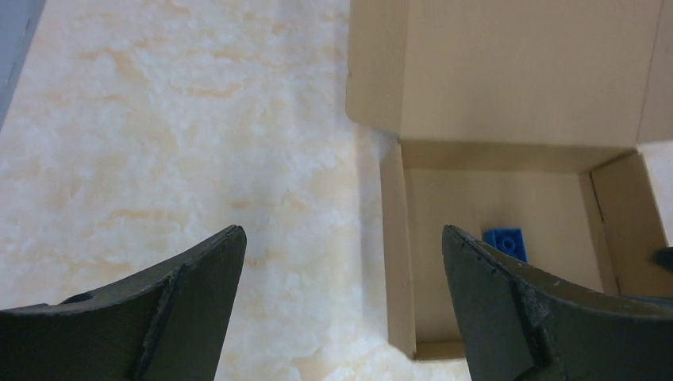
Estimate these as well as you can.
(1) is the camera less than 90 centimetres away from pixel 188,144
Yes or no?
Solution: Yes
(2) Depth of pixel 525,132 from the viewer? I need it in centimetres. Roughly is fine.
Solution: 33
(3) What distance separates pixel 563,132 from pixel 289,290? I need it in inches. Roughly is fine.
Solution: 12
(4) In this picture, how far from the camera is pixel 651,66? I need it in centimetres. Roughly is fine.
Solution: 33
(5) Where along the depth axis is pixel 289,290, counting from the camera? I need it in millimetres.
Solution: 328
